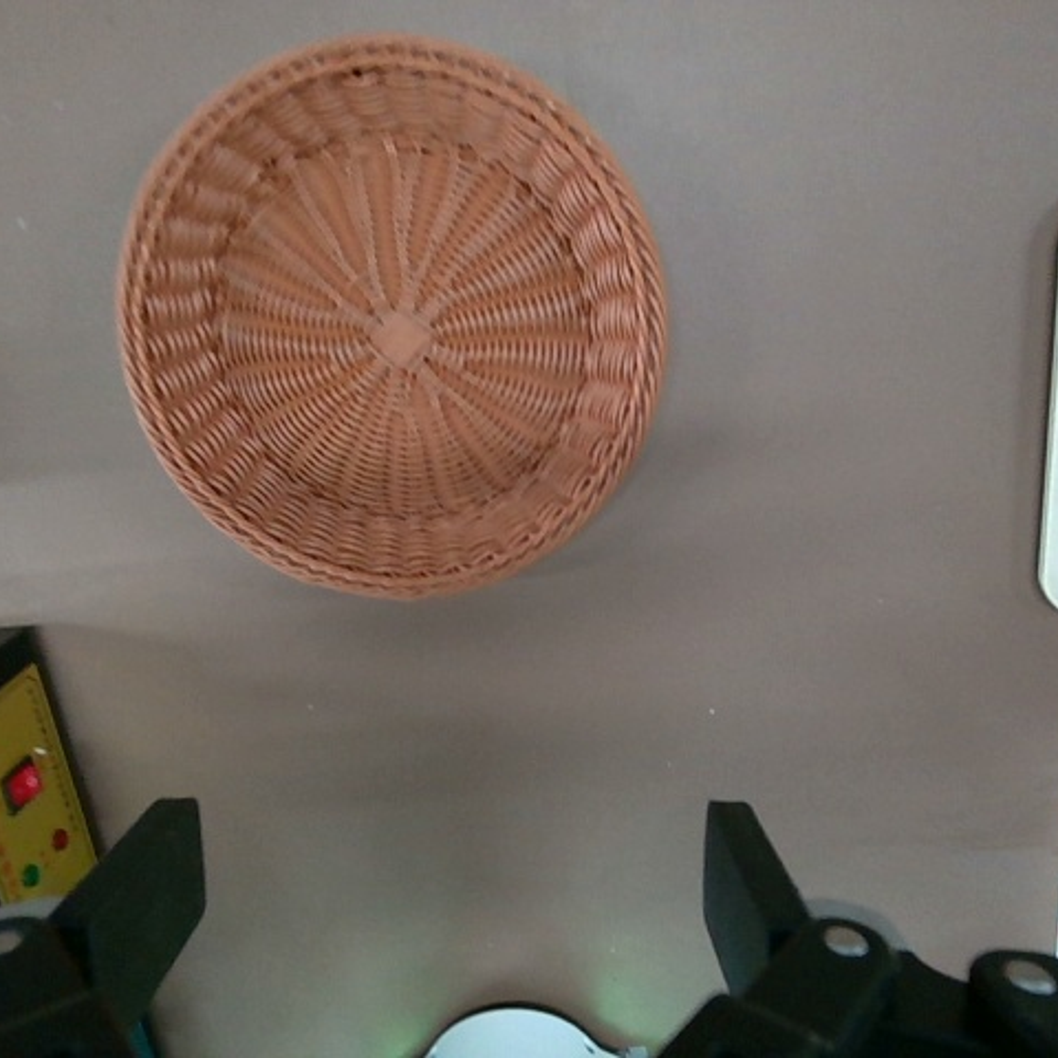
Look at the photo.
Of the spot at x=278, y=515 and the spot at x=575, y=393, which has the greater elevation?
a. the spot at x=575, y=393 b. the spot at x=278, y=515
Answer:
b.
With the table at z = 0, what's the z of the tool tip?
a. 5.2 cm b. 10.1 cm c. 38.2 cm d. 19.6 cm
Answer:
c.
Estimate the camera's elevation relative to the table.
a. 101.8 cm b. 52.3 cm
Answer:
b.
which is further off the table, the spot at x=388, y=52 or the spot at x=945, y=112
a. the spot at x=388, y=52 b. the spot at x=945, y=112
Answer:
a.
